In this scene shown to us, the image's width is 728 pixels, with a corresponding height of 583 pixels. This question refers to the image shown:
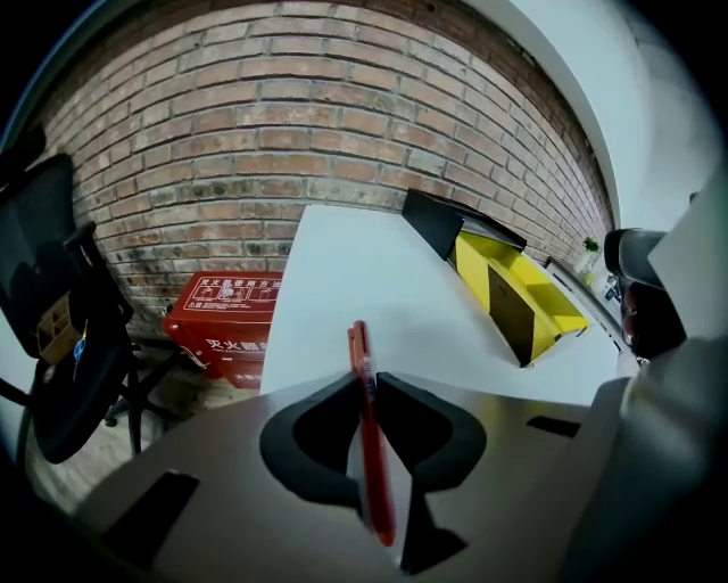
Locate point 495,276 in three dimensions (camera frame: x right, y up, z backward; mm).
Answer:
(162, 18, -183)

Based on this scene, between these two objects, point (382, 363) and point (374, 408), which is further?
point (382, 363)

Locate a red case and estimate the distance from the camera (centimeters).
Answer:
(228, 301), 38.9 centimeters

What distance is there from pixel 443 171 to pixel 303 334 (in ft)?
1.771

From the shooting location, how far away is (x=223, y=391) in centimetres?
63.6

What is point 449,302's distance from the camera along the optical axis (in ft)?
0.648

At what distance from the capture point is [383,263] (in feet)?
0.778

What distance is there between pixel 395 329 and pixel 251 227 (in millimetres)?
474

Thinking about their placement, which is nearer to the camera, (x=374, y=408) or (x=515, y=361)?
(x=374, y=408)

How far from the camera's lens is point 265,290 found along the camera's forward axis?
1.445 ft

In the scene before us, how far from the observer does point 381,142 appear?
34.1 cm

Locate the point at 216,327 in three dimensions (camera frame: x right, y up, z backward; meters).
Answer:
(-0.378, -0.094, -0.356)

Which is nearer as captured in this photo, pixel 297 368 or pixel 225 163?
pixel 297 368

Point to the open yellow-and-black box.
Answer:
(544, 298)

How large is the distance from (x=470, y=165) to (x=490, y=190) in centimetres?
13.4

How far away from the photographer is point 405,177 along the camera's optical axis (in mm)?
408

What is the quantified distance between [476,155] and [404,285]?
51.9 cm

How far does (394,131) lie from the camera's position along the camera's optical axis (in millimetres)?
326

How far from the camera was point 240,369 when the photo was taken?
53.1 cm
